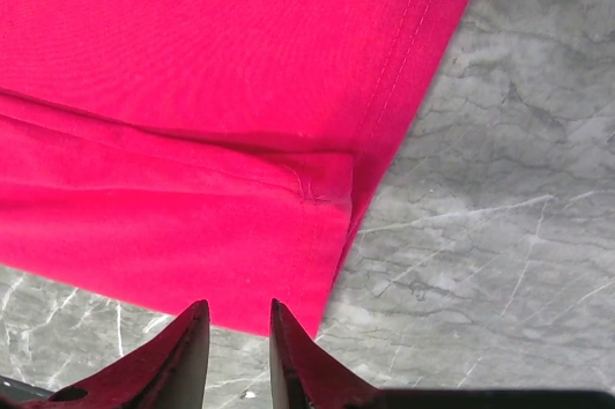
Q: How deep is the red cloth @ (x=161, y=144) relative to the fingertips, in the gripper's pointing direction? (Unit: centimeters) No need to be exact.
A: 8 centimeters
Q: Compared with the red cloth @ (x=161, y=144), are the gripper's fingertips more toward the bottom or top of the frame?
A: bottom
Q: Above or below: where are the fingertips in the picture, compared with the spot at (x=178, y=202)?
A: below
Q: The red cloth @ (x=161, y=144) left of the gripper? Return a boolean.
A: true
